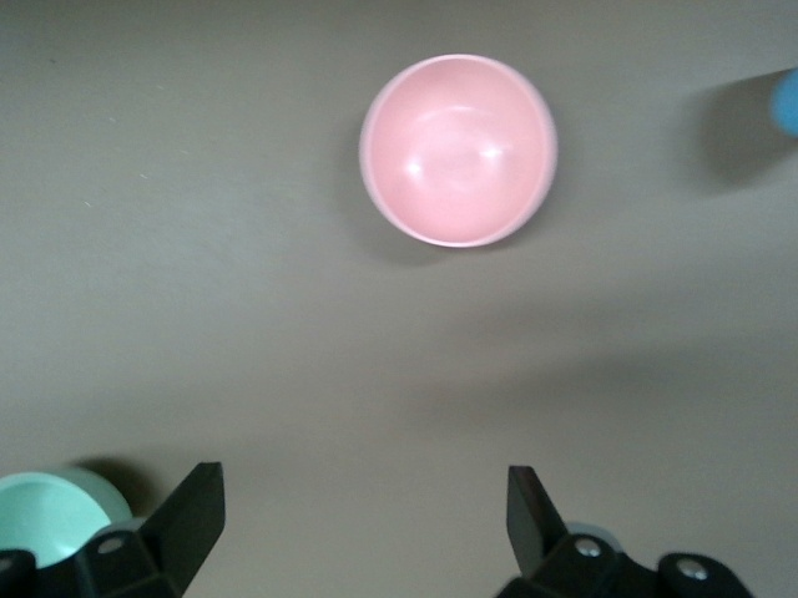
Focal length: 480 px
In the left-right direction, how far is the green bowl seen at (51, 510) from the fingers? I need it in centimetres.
31.1 centimetres left
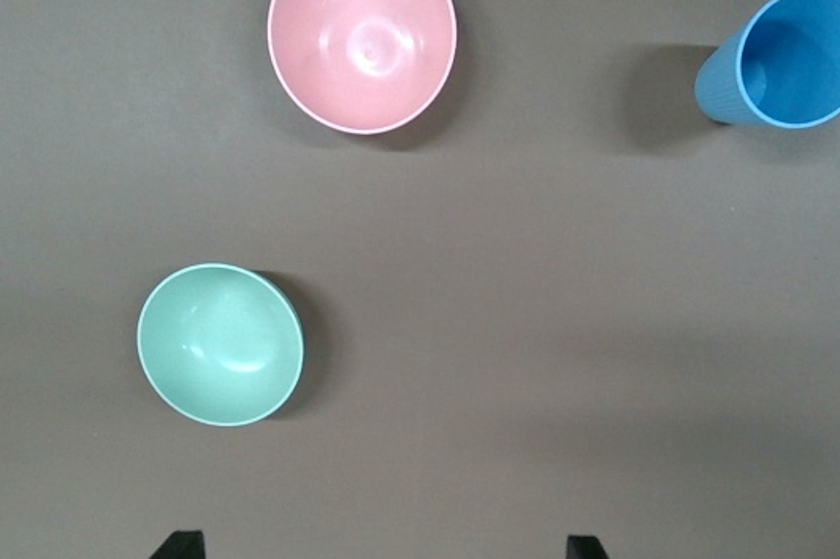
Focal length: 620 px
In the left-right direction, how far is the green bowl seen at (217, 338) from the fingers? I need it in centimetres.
17.4 centimetres left
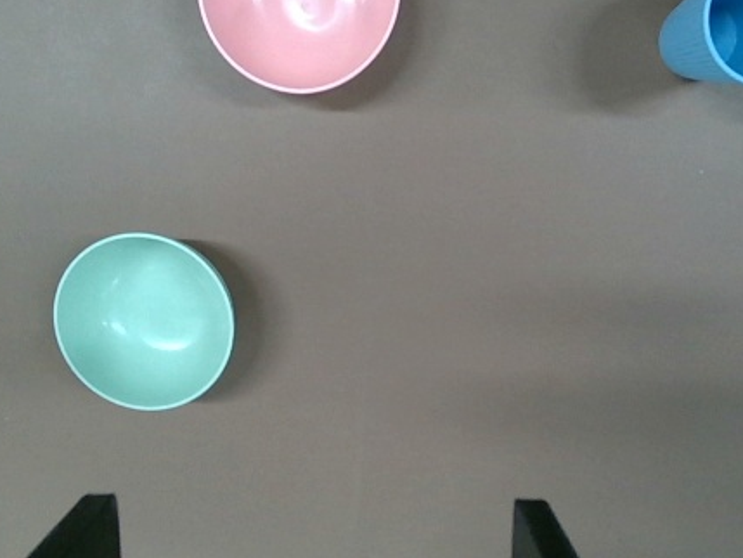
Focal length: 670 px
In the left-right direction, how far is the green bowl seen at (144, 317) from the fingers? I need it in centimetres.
16.5 centimetres left
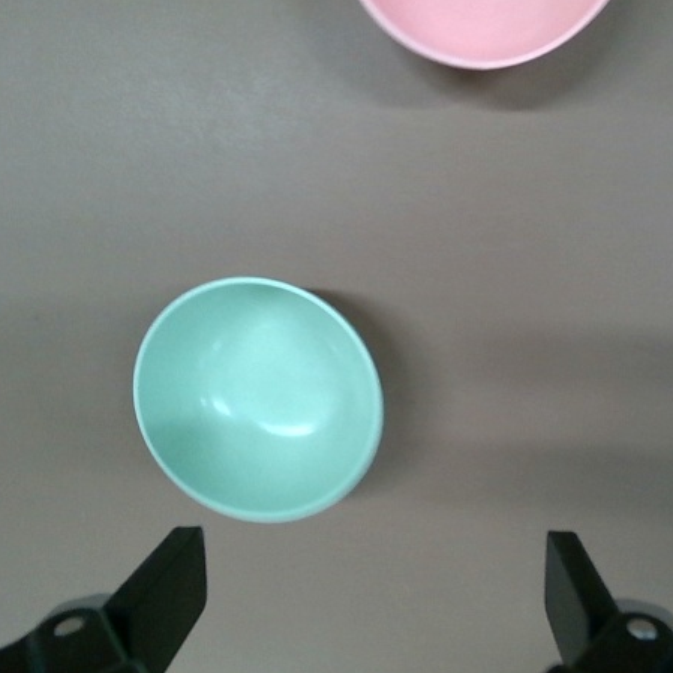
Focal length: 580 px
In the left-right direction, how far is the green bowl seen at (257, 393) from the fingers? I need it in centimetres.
8.8 centimetres left
